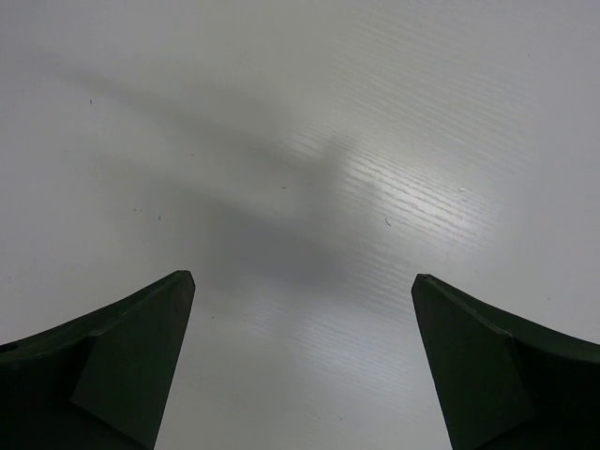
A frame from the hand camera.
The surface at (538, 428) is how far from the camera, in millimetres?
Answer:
Roughly 70 mm.
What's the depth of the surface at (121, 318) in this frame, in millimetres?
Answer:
Roughly 95 mm.
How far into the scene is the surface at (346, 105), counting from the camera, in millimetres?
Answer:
Roughly 241 mm.
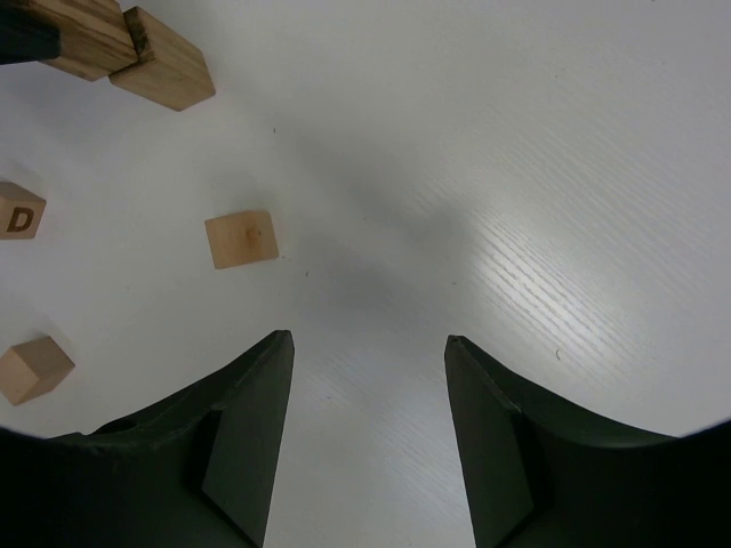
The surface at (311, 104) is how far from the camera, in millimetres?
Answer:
Roughly 270 mm.
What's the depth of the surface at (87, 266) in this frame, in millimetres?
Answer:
Roughly 307 mm.
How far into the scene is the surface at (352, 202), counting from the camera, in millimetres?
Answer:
Roughly 273 mm.
